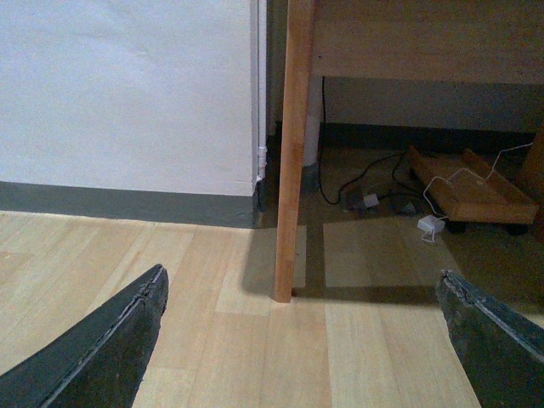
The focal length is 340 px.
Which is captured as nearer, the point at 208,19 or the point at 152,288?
the point at 152,288

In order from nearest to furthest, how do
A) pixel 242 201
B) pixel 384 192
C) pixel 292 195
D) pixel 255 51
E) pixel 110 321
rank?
pixel 110 321 → pixel 292 195 → pixel 255 51 → pixel 242 201 → pixel 384 192

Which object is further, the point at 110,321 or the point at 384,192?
the point at 384,192

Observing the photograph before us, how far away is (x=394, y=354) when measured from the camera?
0.659 metres

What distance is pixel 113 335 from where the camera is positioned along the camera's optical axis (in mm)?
73

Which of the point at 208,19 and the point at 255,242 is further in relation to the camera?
the point at 255,242

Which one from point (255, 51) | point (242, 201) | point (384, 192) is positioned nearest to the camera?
point (255, 51)

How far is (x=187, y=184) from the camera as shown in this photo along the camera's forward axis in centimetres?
92.3

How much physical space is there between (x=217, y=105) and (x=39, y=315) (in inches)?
23.99

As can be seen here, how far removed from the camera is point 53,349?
6.6 cm

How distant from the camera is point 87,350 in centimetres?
6.6

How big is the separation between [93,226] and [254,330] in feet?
2.035

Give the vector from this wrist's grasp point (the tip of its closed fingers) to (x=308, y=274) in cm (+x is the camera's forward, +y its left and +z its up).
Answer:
(75.7, -8.6, -14.4)

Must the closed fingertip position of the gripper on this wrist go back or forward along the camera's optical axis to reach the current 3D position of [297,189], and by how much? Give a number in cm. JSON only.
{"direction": "forward", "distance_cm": 50.7}

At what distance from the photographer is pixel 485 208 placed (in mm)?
973

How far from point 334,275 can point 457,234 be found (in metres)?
0.450

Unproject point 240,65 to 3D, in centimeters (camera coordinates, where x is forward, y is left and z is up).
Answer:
(77.5, 7.0, 32.9)

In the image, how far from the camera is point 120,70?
78.2 centimetres

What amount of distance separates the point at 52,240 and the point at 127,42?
584 mm

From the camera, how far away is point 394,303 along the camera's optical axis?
0.778 m

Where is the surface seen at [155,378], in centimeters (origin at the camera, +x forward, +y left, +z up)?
(61.0, 20.9, -30.8)

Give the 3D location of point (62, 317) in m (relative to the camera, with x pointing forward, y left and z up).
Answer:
(0.719, 0.447, -0.233)

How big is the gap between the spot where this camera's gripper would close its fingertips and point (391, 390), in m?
0.613

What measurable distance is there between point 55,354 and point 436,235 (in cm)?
109.4

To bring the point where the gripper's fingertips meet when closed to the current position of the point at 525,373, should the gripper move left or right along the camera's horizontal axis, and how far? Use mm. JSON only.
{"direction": "right", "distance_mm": 45}

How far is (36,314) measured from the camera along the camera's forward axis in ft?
2.375

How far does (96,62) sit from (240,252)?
0.576 meters
